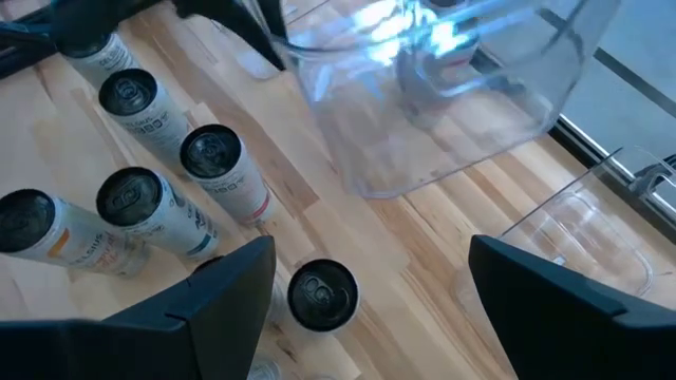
**Which way, left or right in the image, would the soda can at (219, 165) be shoved if the white can at (101, 58) were pushed straight into it?**
Right

**In 'from the camera, the soda can at (219, 165) is on the ___ of the white can at (101, 58)', which option is correct, right or left?**
Right

